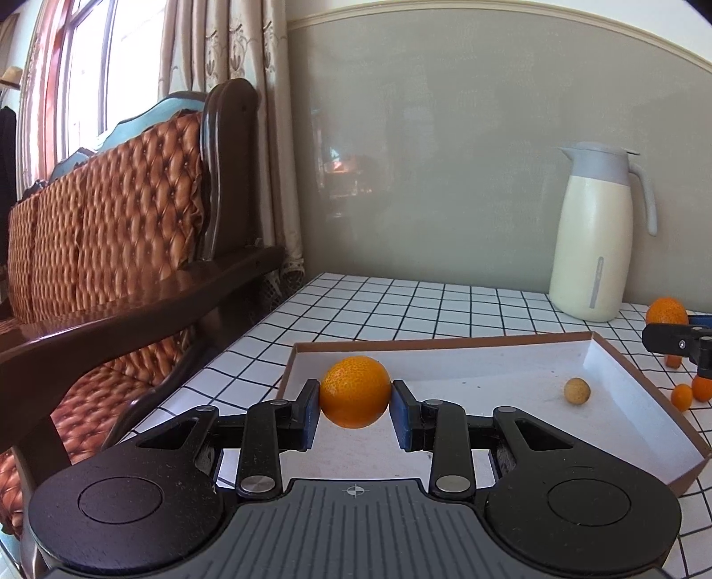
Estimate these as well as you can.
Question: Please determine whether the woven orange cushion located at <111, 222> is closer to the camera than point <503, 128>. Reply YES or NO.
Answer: NO

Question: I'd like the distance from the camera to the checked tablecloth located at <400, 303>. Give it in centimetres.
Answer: 52.9 cm

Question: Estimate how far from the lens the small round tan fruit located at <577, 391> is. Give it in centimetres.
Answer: 26.4 cm

